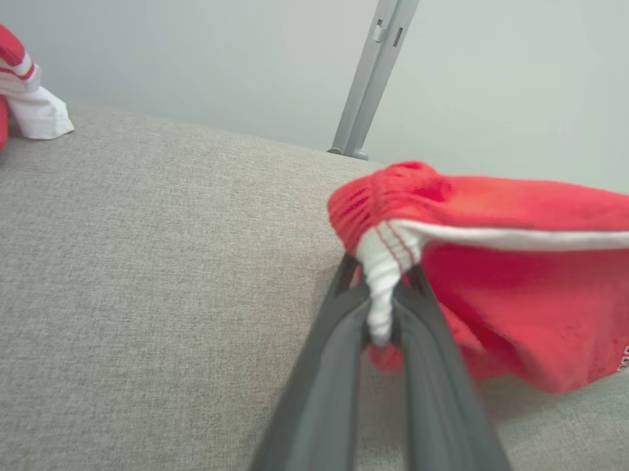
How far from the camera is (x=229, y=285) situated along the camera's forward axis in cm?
23.1

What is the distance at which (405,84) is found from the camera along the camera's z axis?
678mm

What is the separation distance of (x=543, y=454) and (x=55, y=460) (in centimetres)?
24.2

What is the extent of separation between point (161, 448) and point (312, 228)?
0.613 ft

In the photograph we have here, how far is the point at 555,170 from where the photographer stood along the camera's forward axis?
891 millimetres

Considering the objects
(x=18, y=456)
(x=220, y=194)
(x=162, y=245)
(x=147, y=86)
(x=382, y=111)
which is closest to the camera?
(x=18, y=456)

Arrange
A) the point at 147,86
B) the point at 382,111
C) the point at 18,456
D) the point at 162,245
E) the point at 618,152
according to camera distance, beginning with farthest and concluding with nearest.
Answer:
1. the point at 618,152
2. the point at 382,111
3. the point at 147,86
4. the point at 162,245
5. the point at 18,456

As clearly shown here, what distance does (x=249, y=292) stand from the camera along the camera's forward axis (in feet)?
0.765

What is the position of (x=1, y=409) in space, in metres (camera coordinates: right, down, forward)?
(-0.122, 0.068, 0.155)

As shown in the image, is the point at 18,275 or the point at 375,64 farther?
the point at 375,64

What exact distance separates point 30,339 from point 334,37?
0.594 m

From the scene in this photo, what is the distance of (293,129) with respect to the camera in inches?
26.87

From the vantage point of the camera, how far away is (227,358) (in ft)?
0.649

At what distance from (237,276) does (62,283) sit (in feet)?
0.290

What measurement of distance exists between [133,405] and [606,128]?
3.718 feet

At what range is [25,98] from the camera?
0.883 ft

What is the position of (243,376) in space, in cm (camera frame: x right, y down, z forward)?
(-3.6, 7.2, 19.3)

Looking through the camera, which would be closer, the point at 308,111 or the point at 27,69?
the point at 27,69

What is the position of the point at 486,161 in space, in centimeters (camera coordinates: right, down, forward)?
(41.7, -18.1, 82.9)

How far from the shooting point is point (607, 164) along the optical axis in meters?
0.912

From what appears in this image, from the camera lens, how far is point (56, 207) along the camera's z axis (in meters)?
0.240

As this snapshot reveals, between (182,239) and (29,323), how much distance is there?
0.087m

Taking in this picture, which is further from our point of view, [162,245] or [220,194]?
[220,194]
